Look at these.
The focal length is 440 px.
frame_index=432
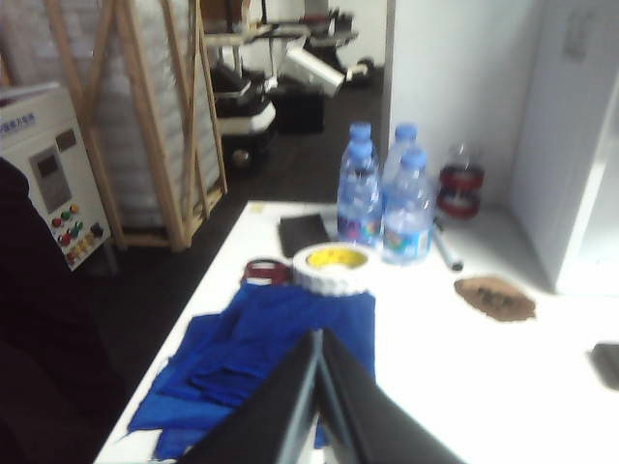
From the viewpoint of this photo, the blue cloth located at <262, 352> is 45.3 cm away.
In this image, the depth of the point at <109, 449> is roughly 38.3 cm.
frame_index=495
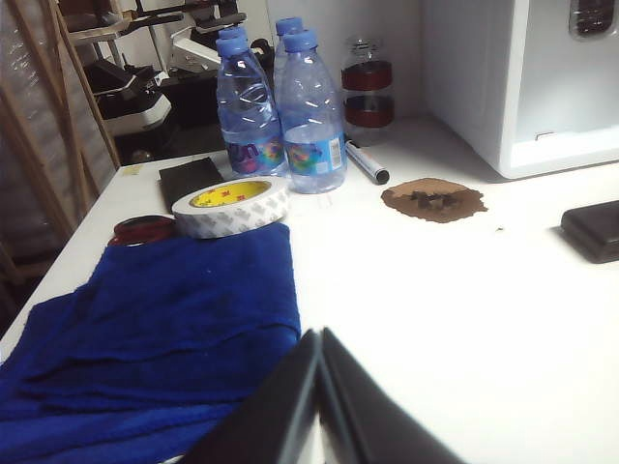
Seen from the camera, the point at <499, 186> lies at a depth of 44.8 cm.
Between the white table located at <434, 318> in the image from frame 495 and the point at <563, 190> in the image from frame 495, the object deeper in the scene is the point at <563, 190> in the image from frame 495.
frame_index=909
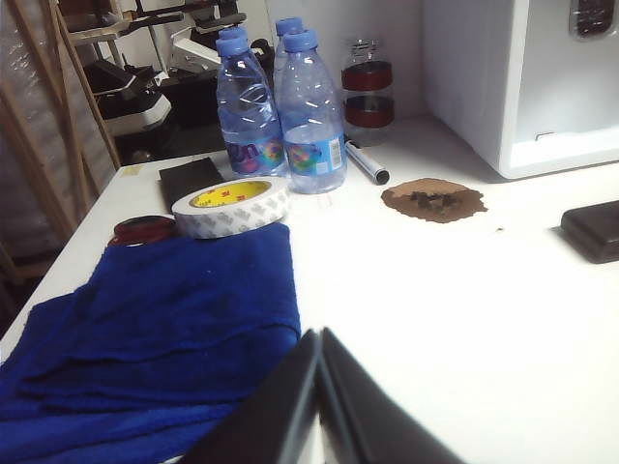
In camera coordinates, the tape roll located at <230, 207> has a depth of 39.7 cm.
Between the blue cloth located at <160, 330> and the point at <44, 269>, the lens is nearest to the blue cloth located at <160, 330>.
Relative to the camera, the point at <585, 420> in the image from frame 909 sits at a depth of 23.7 cm.
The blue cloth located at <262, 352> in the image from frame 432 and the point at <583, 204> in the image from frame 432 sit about 38.5 cm from each other.
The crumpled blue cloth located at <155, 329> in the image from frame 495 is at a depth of 30.3 cm.
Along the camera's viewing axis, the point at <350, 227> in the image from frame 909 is 42.8 cm out.
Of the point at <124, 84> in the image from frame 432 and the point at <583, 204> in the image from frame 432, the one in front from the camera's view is the point at <583, 204> in the image from frame 432.
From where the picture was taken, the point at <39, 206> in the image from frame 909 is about 153.1 cm away.
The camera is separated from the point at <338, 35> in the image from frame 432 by 379.1 cm.
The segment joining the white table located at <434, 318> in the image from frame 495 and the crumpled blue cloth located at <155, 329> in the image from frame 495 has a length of 19.5 cm.
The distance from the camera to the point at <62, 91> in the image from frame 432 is 149.8 cm.
